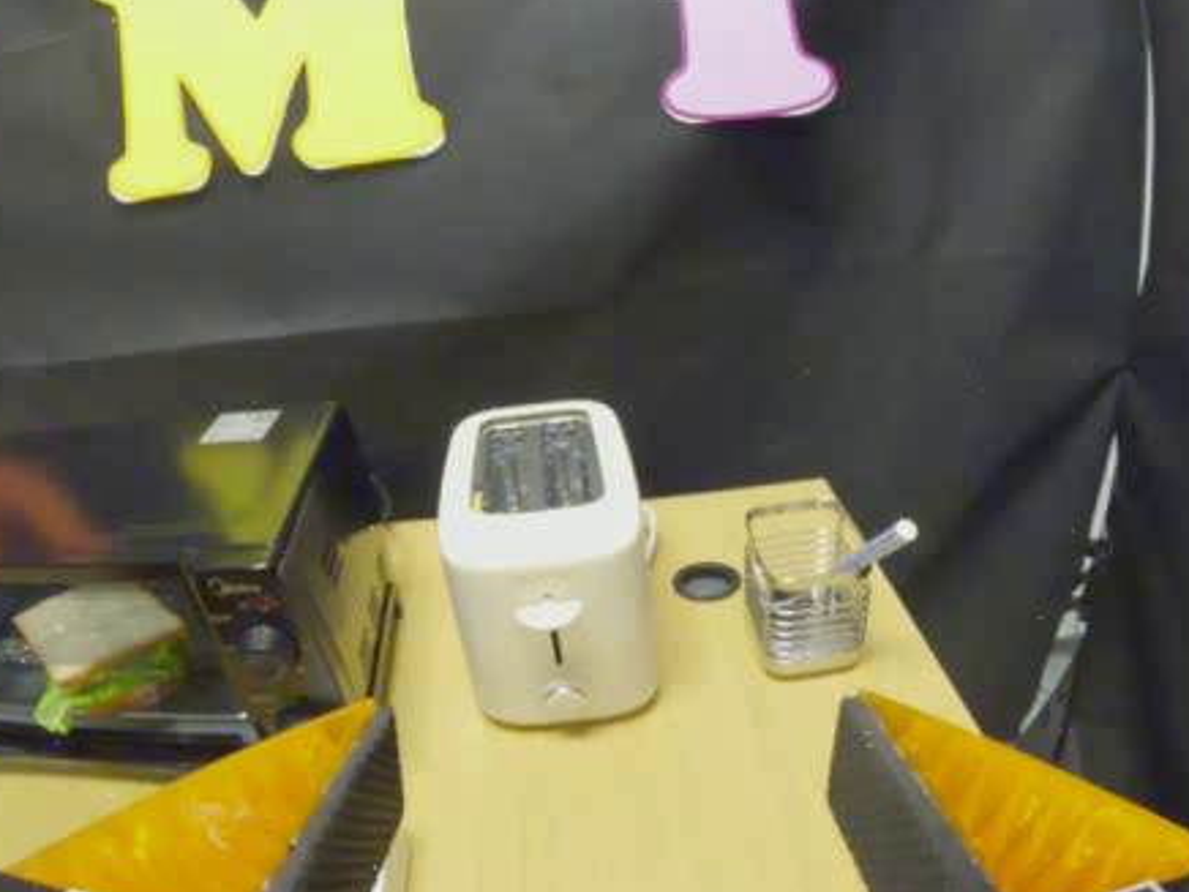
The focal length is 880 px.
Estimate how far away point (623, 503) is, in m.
0.510
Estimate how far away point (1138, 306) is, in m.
0.848
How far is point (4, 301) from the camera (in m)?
0.817
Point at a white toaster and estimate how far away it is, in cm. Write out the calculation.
Position in the image: (538, 497)
Edge pixels: (448, 575), (654, 552)
Size in the image = sqrt((654 - 448)^2 + (575 - 552)^2) = 207 px
True size: about 12.0 cm
Depth = focal length * true size / size in the image = 880 * 12.0 / 207 = 51.0 cm
